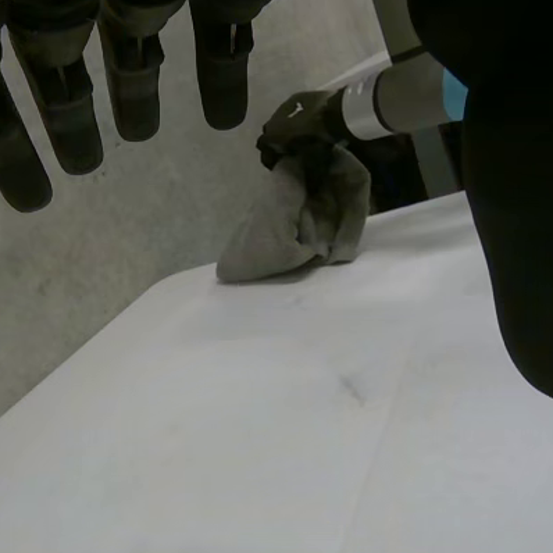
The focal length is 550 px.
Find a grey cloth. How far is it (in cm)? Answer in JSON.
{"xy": [300, 228], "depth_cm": 64.4}
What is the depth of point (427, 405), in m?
0.356
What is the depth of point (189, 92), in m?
1.162
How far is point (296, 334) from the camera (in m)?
0.533
